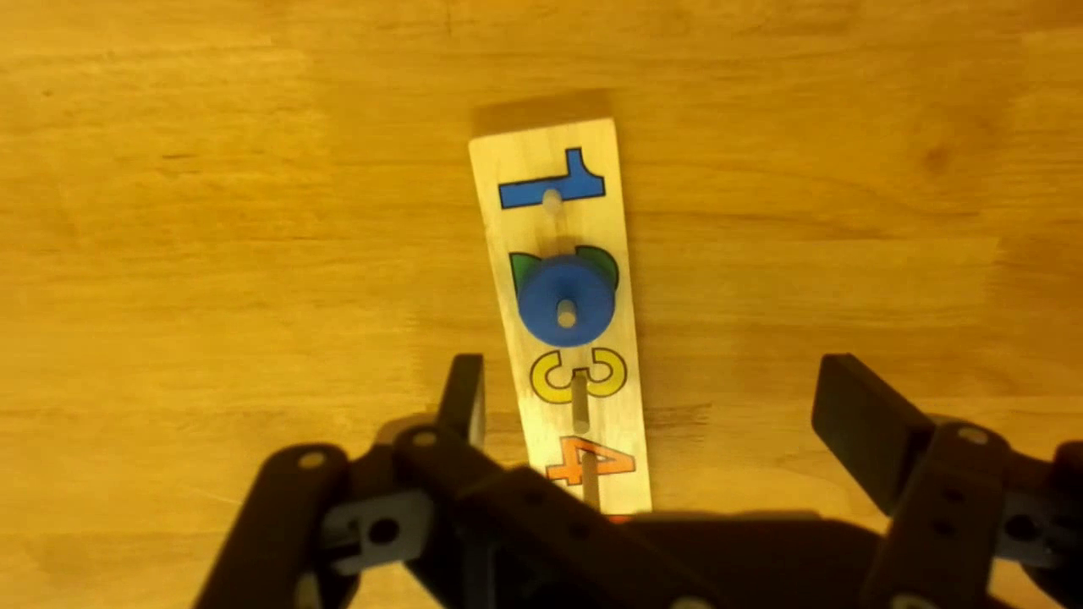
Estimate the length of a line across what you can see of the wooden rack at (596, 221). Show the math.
Real size ≈ 5.5 cm
Edge pixels: (504, 331), (634, 313)
Size in pixels = √((634 - 504)² + (331 - 313)²) = 131 px
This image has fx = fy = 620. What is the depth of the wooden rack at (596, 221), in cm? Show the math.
Distance from the camera = focal length · real size / size in pixels = 620 · 5.5 / 131 = 26.0 cm
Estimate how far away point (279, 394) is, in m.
0.283
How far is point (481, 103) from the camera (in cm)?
22.8
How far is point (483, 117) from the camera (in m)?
0.230
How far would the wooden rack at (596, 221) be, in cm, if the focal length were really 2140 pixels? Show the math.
Distance from the camera = focal length · real size / size in pixels = 2140 · 5.5 / 131 = 89.8 cm
